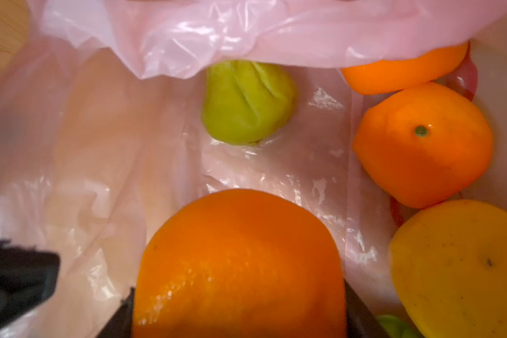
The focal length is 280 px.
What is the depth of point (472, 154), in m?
0.154
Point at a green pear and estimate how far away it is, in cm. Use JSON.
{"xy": [252, 92], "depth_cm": 18.0}
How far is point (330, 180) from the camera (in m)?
0.218
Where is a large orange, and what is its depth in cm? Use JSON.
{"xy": [384, 76], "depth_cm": 17.4}
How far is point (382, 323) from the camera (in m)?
0.175
